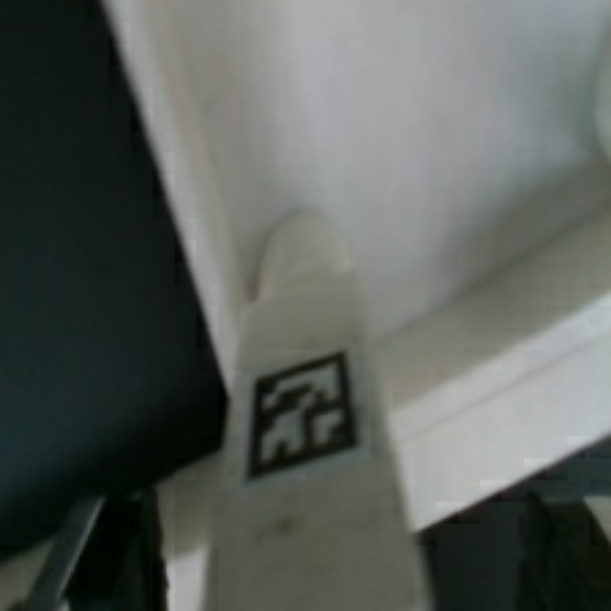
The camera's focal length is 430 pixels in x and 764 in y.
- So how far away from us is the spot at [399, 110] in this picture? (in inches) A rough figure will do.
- Roughly 5 inches from the viewpoint.
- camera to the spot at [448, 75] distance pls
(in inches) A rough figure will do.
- Somewhere near 5 inches.
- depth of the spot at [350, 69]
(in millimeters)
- The depth is 130 millimeters.
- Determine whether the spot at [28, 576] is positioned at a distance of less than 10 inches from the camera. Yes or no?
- yes
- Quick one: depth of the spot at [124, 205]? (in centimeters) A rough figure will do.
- 14 centimeters from the camera.
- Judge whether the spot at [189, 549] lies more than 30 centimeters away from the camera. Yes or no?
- no
